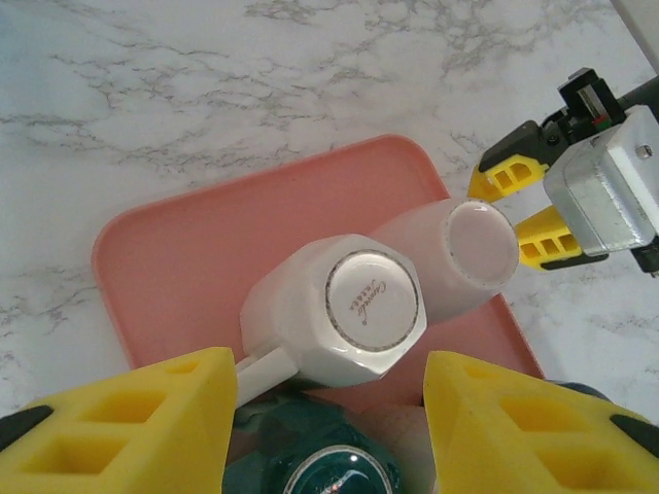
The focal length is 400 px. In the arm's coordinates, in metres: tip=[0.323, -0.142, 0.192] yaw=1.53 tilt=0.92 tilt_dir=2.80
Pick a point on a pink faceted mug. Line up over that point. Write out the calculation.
Pink faceted mug: pixel (460, 246)
Spot straight below the gripper: (252, 378)
Error right in the picture: about 0.101 m
Error up in the picture: about 0.069 m
Picture right, in the arm's axes = (cos(yaw), sin(yaw)) = (cos(1.53), sin(1.53)) = (0.041, 0.999)
Picture up, in the arm's axes = (-sin(yaw), cos(yaw)) = (-0.999, 0.041)
Move = error right * picture right + error up * picture up = 0.101 * (0.041, 0.999) + 0.069 * (-0.999, 0.041) = (-0.065, 0.104) m
New position = tip + move = (0.323, -0.142) + (-0.065, 0.104) = (0.258, -0.038) m
Distance to move = sqrt((-0.065)^2 + 0.104^2) = 0.123 m
Lined up to begin with (within 0.02 m)? 0.123 >= 0.02, so no
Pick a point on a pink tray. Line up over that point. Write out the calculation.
Pink tray: pixel (177, 261)
Spot straight below the gripper: (252, 378)
Error right in the picture: about -0.041 m
Error up in the picture: about 0.071 m
Picture right, in the arm's axes = (cos(yaw), sin(yaw)) = (cos(1.53), sin(1.53)) = (0.041, 0.999)
Picture up, in the arm's axes = (-sin(yaw), cos(yaw)) = (-0.999, 0.041)
Move = error right * picture right + error up * picture up = -0.041 * (0.041, 0.999) + 0.071 * (-0.999, 0.041) = (-0.073, -0.038) m
New position = tip + move = (0.323, -0.142) + (-0.073, -0.038) = (0.250, -0.180) m
Distance to move = sqrt((-0.073)^2 + (-0.038)^2) = 0.082 m
Lined up to begin with (within 0.02 m)? 0.082 >= 0.02, so no
